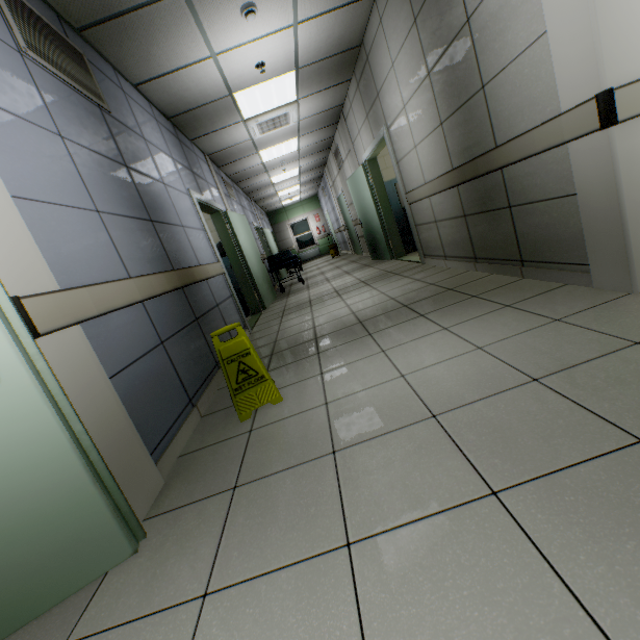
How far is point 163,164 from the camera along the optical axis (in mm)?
3924

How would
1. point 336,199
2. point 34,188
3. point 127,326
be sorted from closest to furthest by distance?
point 34,188 < point 127,326 < point 336,199

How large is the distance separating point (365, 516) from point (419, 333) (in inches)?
66.2

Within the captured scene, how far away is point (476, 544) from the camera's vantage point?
949 mm

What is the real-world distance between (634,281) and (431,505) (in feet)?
6.32

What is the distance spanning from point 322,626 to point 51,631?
104cm

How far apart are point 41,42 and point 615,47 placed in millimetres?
3501

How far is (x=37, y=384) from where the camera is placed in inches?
46.9

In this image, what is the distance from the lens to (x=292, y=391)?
2420 mm

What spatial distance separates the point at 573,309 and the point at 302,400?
5.97ft

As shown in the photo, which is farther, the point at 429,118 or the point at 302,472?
the point at 429,118

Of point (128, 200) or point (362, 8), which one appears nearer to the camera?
point (128, 200)

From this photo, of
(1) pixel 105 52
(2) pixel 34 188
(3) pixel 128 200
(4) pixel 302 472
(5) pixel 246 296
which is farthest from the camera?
(5) pixel 246 296

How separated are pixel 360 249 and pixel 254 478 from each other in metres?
9.97

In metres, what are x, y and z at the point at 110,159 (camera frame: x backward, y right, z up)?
(-2.66, -1.68, 1.29)

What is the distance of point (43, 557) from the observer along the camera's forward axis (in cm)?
122

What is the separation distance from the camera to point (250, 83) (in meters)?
4.65

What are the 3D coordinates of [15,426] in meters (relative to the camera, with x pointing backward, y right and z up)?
(-1.17, -1.06, -0.37)

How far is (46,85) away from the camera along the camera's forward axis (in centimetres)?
215

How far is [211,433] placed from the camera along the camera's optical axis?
2243 millimetres

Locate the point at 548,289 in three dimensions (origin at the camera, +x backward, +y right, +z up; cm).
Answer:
(-253, 175, 23)

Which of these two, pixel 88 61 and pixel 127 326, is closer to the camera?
pixel 127 326

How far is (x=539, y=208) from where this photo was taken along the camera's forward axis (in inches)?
99.5
